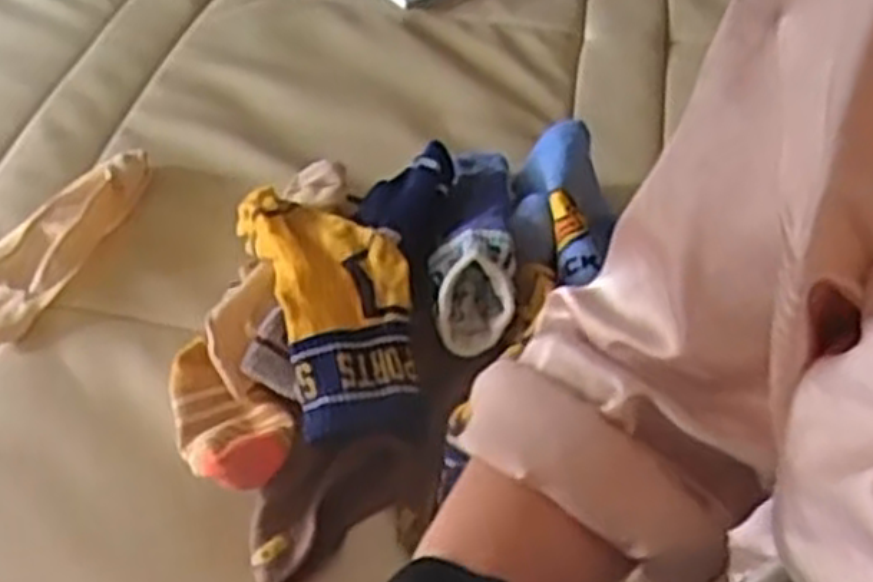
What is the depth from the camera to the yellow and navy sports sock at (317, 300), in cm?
57.9
